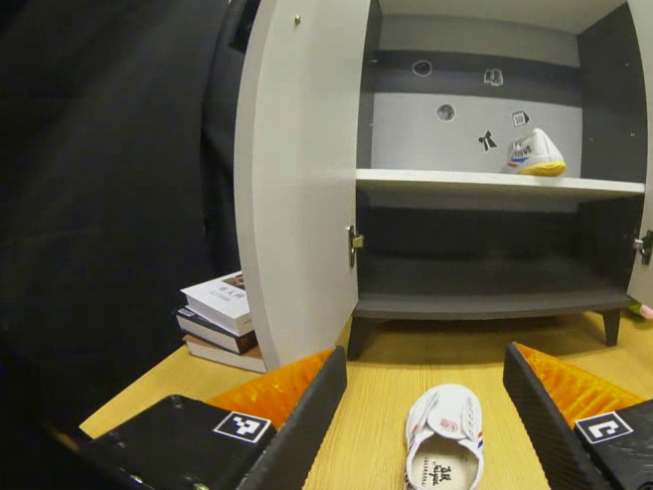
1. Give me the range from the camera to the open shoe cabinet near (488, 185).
Approx. 35.7 cm
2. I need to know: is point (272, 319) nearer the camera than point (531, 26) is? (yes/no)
Yes
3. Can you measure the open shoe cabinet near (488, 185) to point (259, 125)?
Approx. 30.8 cm
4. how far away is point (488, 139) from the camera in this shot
Approx. 55.3 cm
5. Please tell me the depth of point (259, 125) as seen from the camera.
Approx. 17.2 cm
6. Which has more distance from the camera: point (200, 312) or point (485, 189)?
Point (200, 312)
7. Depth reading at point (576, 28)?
Approx. 37.5 cm
